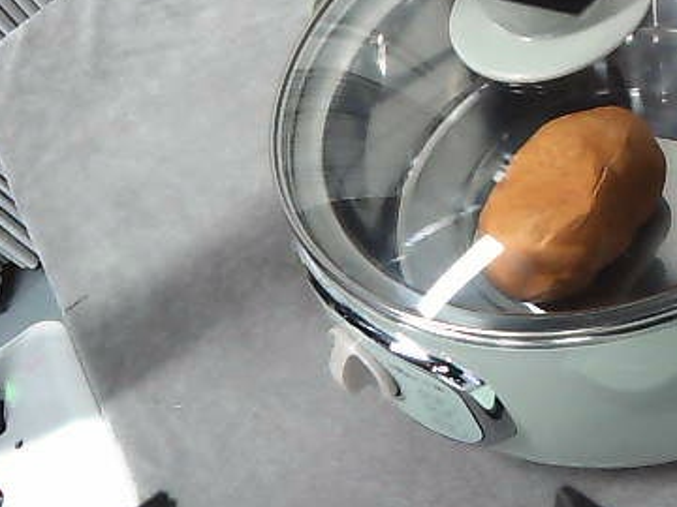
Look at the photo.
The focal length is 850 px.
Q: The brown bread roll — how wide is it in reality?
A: 2.3 inches
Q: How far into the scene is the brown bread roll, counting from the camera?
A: 13.1 inches
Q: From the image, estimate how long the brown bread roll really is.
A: 3.5 inches
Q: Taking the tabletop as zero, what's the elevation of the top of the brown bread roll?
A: 4.0 inches
